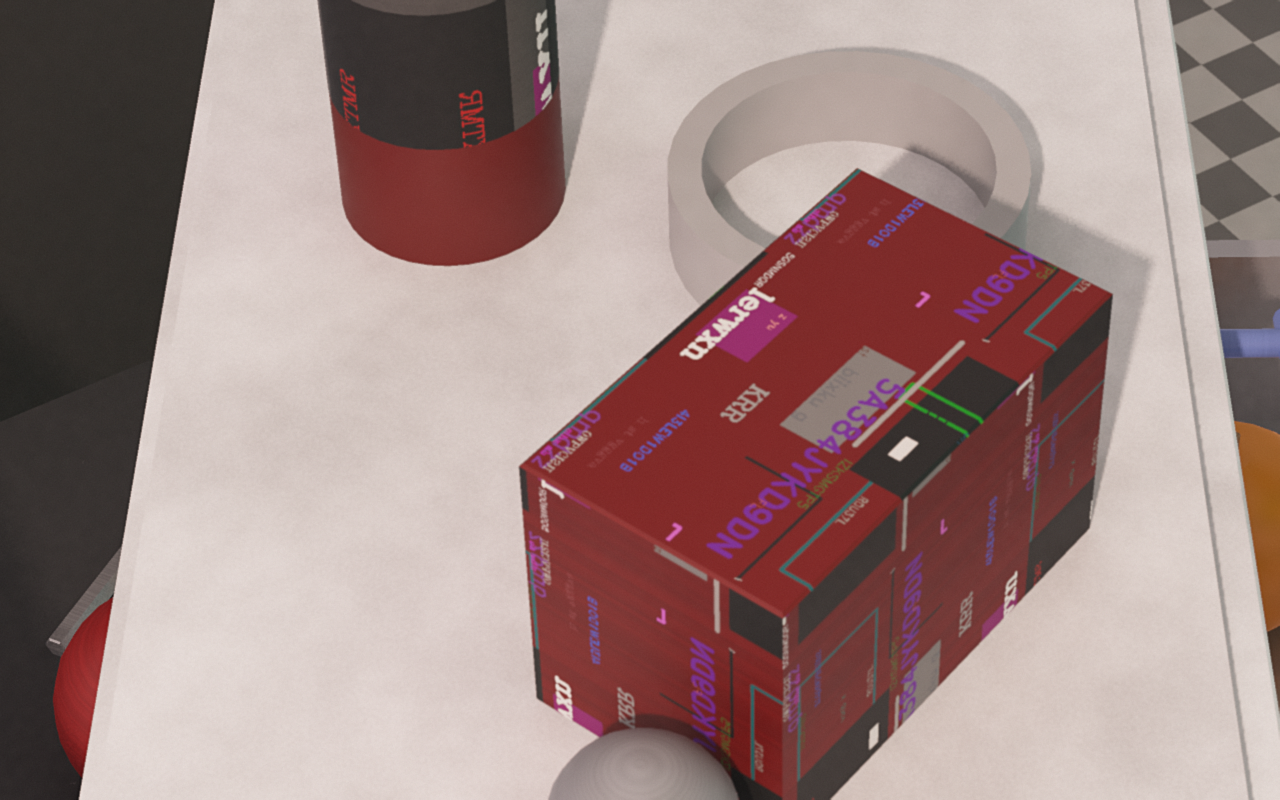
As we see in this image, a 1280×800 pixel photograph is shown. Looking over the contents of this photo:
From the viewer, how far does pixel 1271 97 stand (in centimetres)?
279.9

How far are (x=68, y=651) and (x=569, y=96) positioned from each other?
31.8 centimetres

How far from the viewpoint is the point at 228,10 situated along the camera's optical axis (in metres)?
0.950

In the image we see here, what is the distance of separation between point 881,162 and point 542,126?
0.322 feet

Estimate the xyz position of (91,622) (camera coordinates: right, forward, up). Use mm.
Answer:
(-185, 1126, -75)

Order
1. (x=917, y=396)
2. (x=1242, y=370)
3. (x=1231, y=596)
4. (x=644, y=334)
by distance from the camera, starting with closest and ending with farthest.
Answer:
(x=917, y=396)
(x=1231, y=596)
(x=644, y=334)
(x=1242, y=370)

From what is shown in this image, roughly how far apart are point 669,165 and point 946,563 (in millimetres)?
169

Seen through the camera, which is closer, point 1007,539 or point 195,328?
point 1007,539

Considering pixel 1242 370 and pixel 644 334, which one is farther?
pixel 1242 370

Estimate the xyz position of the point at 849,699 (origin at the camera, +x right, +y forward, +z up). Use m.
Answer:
(0.046, 0.725, -0.065)

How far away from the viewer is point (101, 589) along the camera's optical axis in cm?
121.7

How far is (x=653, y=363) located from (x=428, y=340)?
13.4 cm

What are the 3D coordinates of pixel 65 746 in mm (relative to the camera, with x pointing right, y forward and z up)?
(-194, 1125, -117)

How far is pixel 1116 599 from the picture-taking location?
2.568 ft

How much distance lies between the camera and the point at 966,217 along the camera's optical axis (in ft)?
2.884

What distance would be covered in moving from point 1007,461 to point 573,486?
10.1cm

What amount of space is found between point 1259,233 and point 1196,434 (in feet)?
6.185

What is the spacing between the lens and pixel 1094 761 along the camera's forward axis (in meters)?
0.749

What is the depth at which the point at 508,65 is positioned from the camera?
0.832 meters

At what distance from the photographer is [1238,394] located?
3.614ft

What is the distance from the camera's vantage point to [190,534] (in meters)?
0.806

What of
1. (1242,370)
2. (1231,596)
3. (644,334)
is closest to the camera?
(1231,596)
